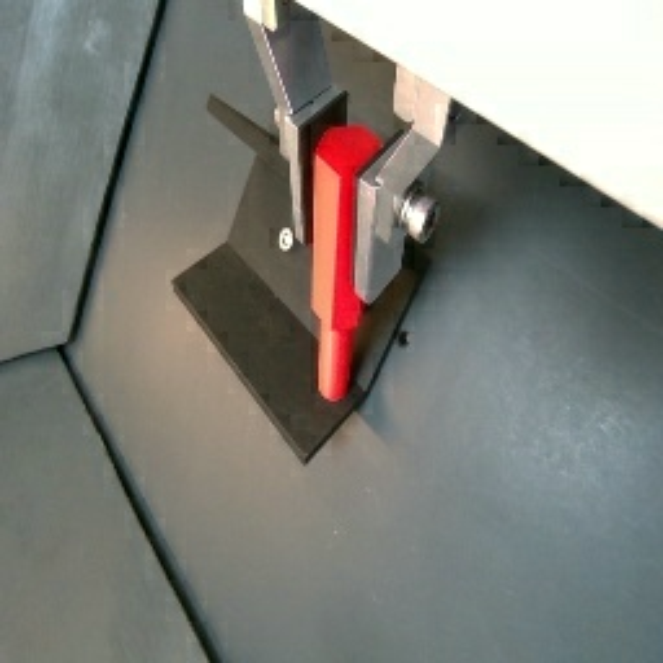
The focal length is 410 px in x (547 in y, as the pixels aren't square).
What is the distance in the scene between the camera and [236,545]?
25.5 centimetres

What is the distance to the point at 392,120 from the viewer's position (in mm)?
202

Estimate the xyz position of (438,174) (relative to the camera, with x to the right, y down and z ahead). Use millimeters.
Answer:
(54, -55, 189)

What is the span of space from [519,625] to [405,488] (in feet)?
0.202

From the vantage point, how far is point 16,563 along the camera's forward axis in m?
0.291

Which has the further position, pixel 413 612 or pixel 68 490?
pixel 68 490

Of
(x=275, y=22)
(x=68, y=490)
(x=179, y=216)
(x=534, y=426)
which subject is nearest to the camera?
(x=275, y=22)

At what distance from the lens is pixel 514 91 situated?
0.198ft

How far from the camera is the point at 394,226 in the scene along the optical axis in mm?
116

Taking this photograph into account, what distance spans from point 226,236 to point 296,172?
0.144 m

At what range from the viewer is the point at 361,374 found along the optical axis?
0.201 m

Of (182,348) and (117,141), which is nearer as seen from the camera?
(182,348)

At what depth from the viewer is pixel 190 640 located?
265 millimetres

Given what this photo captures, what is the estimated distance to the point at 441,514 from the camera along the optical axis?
0.606 ft

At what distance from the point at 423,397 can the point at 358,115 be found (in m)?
0.115

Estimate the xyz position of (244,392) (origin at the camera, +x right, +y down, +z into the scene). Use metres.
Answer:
(-0.050, 0.029, 0.255)

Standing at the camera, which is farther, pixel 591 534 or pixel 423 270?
pixel 423 270

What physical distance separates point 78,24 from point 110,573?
307 mm

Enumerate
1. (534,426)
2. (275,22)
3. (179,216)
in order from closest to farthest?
(275,22) → (534,426) → (179,216)

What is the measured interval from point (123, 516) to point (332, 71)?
280 mm

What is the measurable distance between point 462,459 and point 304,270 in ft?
0.355

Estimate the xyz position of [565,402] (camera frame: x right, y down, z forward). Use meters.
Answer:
(0.096, 0.021, 0.158)

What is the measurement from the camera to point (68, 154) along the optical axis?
1.071 feet
